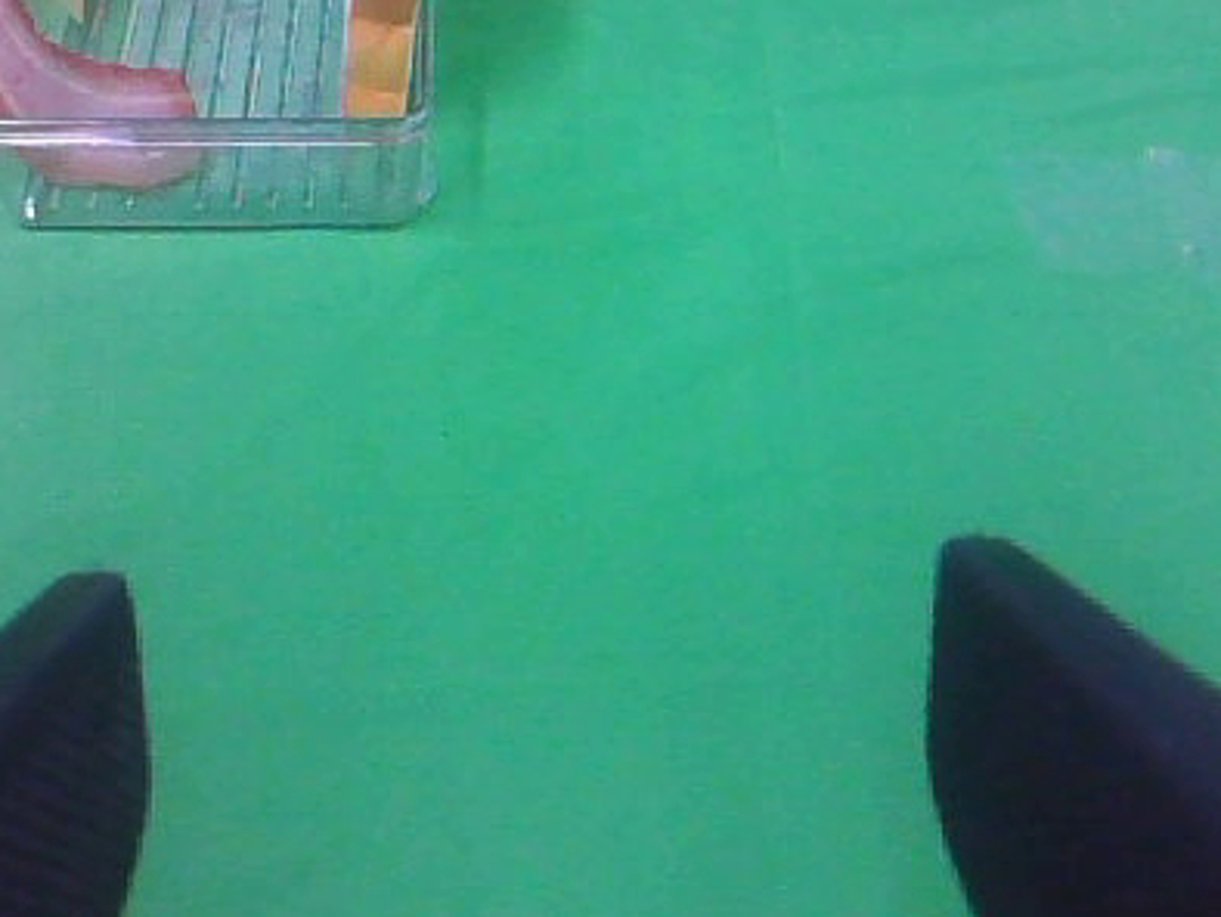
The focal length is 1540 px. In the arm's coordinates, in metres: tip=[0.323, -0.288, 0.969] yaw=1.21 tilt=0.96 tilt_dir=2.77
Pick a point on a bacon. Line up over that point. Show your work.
Bacon: at (23, 75)
Spot straight below the gripper: below the image
Offset right in the image ≈ -0.130 m
Offset up in the image ≈ 0.256 m
Image right, in the arm's axes = (cos(yaw), sin(yaw)) = (cos(1.21), sin(1.21)) = (0.353, 0.936)
Image up, in the arm's axes = (-sin(yaw), cos(yaw)) = (-0.936, 0.353)
Move = offset right × image right + offset up × image up = -0.130 × (0.353, 0.936) + 0.256 × (-0.936, 0.353) = (-0.286, -0.031) m
New position = tip + move = (0.323, -0.288) + (-0.286, -0.031) = (0.037, -0.319) m
Distance to move = √((-0.286)² + (-0.031)²) = 0.288 m
Lined up before the move (within 0.02 m)? 0.288 ≥ 0.02, so no
